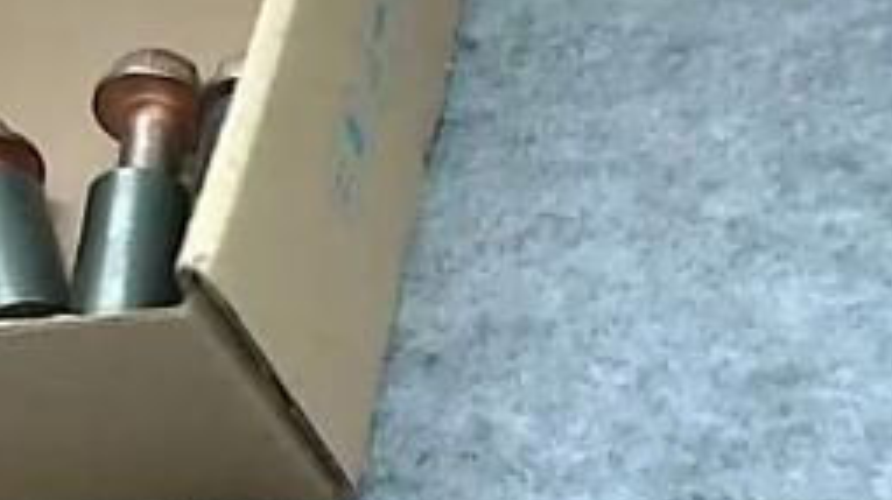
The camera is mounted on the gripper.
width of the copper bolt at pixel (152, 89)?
18 mm.
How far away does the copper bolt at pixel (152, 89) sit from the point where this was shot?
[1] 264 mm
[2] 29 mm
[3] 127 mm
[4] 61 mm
1
